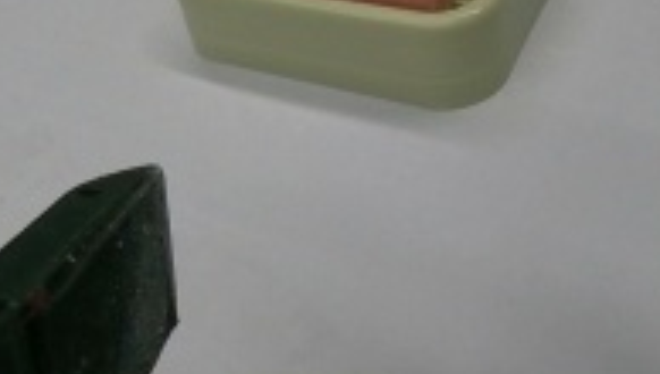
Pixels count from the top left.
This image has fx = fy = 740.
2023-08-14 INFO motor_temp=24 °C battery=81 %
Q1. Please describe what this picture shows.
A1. The picture shows a pale green container with something reddish-brown inside it at the top, resting on a plain light grey surface, with a dark, worn gripper finger at the lower left.

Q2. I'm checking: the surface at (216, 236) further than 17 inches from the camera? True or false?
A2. False

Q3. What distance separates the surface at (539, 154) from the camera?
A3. 8.5 inches

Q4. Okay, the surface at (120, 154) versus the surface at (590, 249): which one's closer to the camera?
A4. The surface at (590, 249)

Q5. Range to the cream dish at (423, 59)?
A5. 8.8 inches

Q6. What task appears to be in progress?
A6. A gripper appears to be positioned near a container, possibly to handle it or its contents, although the exact task is not clear.

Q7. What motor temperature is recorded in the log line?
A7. The recorded motor temperature is 24 °C.

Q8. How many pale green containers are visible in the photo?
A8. There is one pale green container visible.

